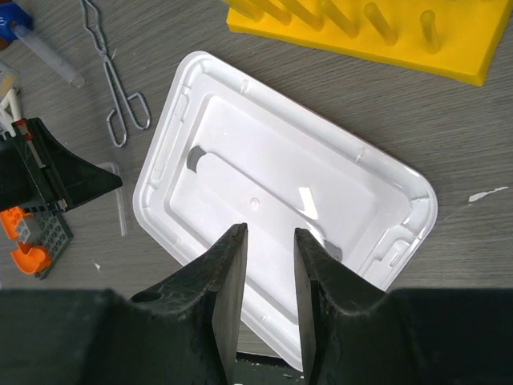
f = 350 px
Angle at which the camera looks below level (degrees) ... 57 deg
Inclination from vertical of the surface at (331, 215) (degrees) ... 90 deg
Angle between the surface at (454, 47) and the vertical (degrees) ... 88 deg
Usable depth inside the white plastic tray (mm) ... 12 mm
